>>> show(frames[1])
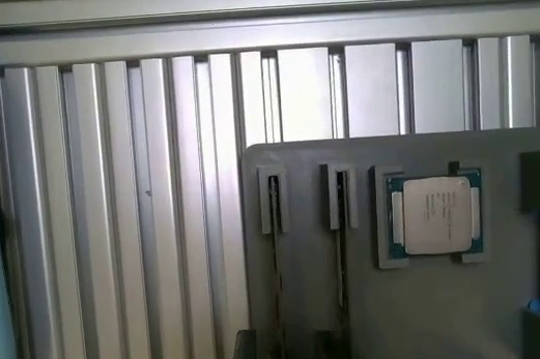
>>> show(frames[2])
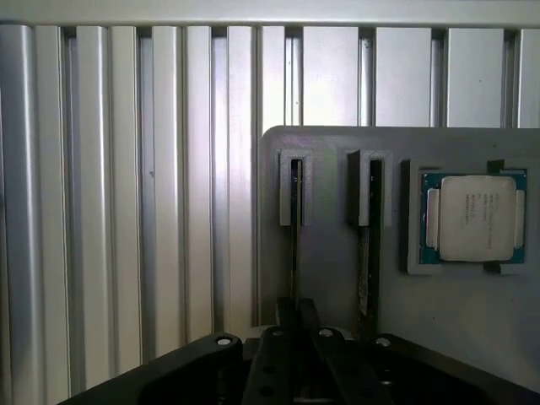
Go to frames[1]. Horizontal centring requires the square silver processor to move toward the left.
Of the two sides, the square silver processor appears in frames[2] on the right.
